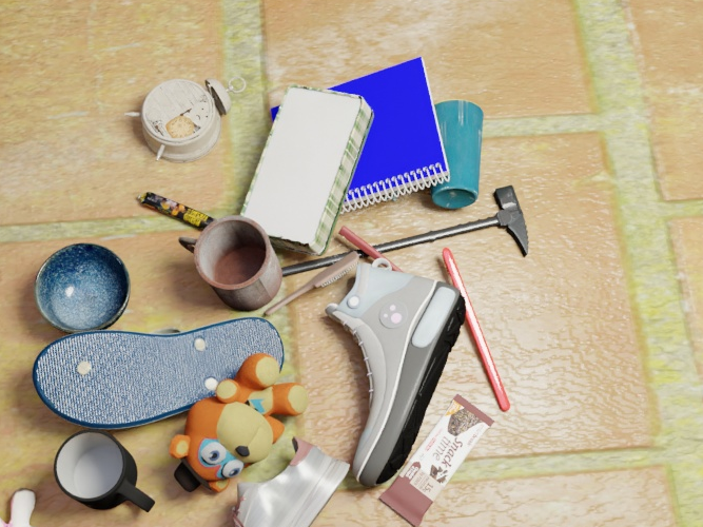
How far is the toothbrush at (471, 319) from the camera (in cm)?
118.5
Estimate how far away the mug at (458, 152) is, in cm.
122.6
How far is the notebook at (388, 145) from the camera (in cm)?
122.5
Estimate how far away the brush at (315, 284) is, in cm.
118.4
